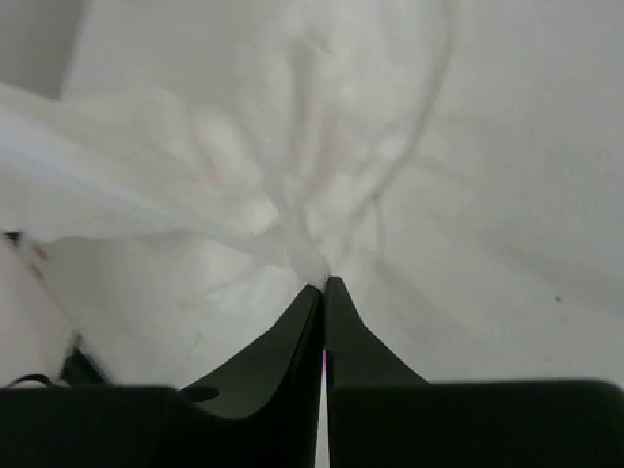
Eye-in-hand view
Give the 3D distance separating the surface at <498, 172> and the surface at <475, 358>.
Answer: 8.2 cm
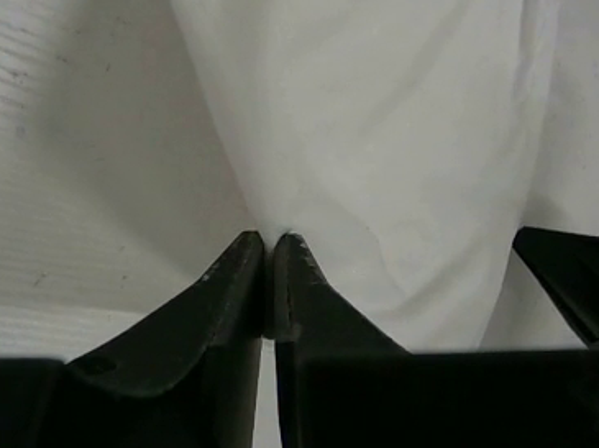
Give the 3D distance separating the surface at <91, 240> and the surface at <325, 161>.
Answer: 11.5 cm
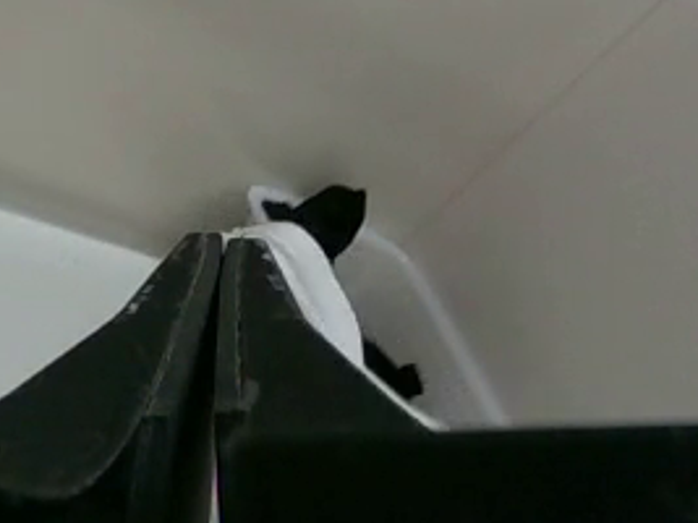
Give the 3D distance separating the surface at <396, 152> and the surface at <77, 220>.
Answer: 32.3 cm
